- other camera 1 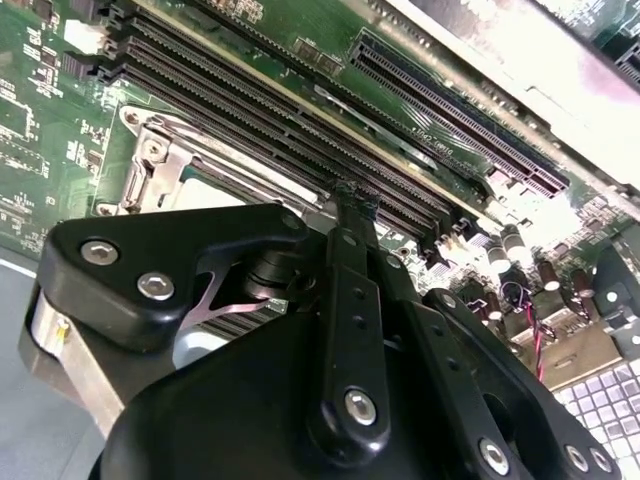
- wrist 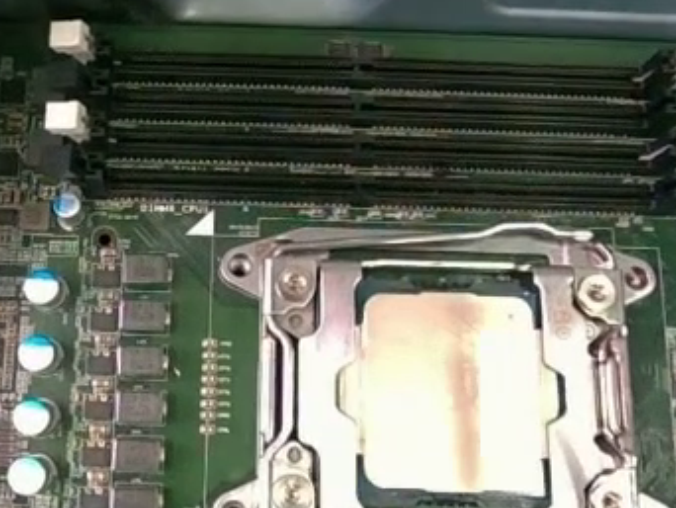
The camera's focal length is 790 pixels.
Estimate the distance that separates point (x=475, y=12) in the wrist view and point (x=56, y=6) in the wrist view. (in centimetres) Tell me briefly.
Just about 10.3 cm.
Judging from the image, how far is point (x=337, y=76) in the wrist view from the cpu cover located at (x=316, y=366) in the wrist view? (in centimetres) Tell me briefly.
Estimated: 7.1 cm.
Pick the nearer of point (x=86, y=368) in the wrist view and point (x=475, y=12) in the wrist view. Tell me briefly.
Point (x=86, y=368) in the wrist view is nearer the lens.
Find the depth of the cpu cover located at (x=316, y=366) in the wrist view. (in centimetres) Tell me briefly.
17.5 cm, roughly.
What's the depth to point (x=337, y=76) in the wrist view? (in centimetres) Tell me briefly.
19.4 cm from the camera.
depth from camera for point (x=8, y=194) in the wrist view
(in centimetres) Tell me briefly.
The depth is 17.8 cm.
